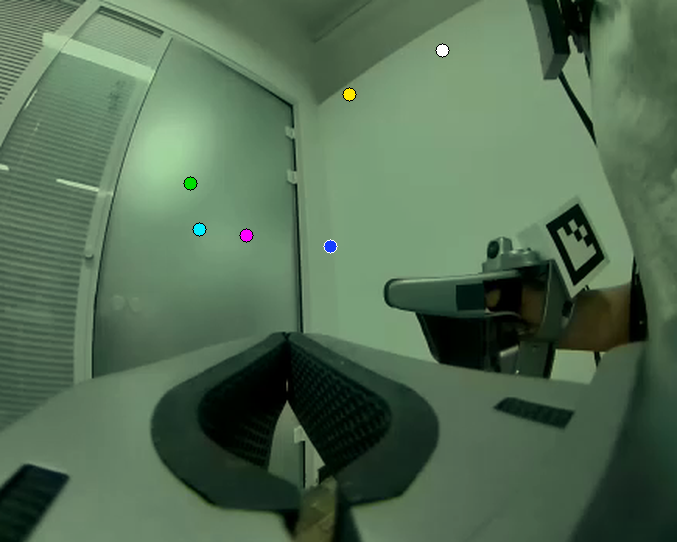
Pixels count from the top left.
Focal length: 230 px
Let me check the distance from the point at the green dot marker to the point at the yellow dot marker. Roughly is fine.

Somewhere around 1238 mm.

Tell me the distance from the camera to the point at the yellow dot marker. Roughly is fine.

1325 mm, roughly.

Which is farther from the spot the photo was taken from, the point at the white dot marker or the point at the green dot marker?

I'd go with the point at the white dot marker.

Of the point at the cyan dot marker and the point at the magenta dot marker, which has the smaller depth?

The point at the cyan dot marker is nearer.

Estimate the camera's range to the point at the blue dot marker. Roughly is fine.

I'd say 1319 mm.

